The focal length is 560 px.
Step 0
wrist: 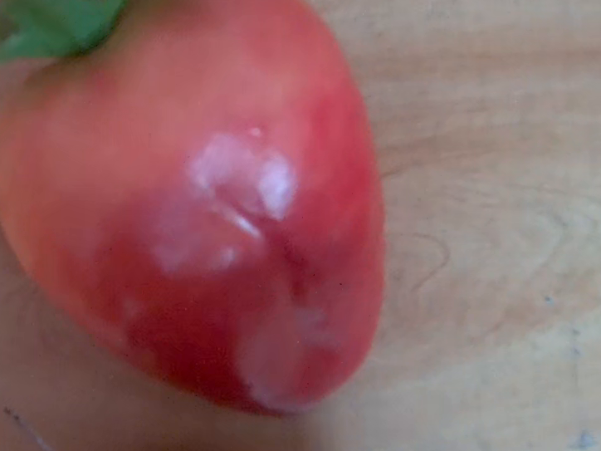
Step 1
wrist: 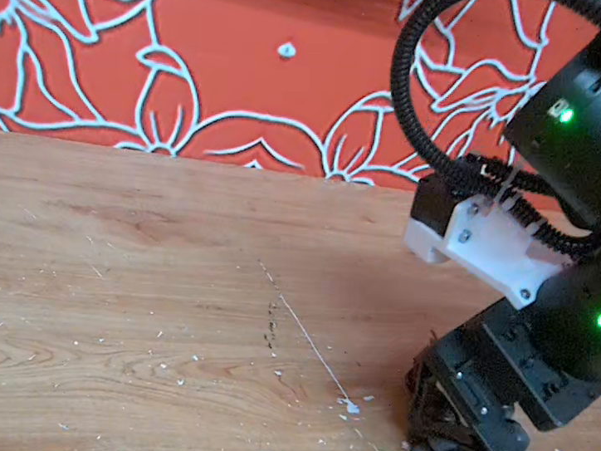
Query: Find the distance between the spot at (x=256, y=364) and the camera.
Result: ~0.418 m
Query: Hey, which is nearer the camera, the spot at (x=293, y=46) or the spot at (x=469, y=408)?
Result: the spot at (x=469, y=408)
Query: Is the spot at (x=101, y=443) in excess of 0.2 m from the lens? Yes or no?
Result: yes
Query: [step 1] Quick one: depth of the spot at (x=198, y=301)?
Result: ~0.456 m
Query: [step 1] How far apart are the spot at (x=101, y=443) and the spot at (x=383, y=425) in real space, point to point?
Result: ~0.207 m
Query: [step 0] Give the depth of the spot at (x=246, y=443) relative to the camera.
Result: ~0.116 m
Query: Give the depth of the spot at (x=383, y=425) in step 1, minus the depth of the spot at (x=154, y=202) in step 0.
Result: 0.342 m
